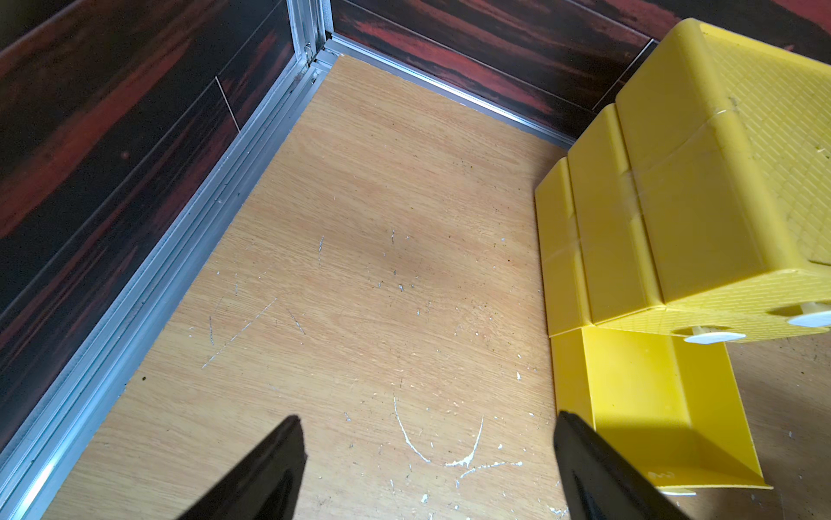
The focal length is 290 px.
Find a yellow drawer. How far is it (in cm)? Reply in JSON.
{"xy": [650, 387], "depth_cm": 36.2}
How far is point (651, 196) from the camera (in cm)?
23.5
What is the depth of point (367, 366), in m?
0.30
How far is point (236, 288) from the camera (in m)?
0.30
